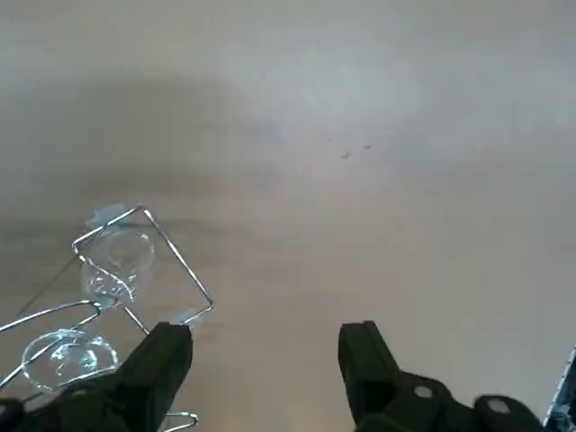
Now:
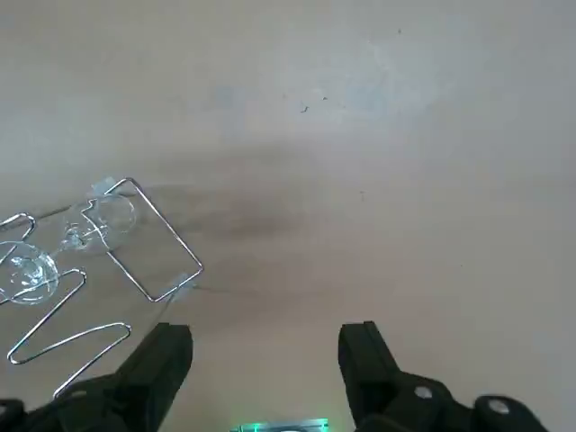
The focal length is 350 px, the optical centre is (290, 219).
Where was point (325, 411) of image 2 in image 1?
out of view
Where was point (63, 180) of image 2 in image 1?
[57, 202]
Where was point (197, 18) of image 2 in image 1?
[250, 42]
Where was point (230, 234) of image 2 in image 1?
[249, 272]
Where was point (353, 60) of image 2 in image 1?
[401, 113]
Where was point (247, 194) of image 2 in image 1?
[274, 234]
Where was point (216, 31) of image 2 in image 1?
[269, 60]
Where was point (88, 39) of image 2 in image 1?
[113, 42]
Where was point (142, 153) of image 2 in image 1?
[163, 181]
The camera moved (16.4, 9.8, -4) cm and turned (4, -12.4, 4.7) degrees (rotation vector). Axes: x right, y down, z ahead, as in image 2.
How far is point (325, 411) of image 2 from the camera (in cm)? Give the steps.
Same point in image 1: out of view, so can't triangulate
Estimated depth ≈ 68.8 cm
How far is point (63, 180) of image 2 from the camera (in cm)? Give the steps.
Same point in image 1: (57, 202)
Lens distortion: small
Corrected for the turn = (57, 202) rotated by (-4, 12.4, -4.7) degrees = (154, 241)
Disparity in x = 154 - 63 = 91 px
Pixels from centre = 154 - 290 = -136 px
Depth = (focal length * move right - pixels from centre * move ahead) / disparity = (350 * 16.4 - (-136) * (-4)) / 91 = (5740 - 544) / 91 = 5196 / 91 = 57.1 cm
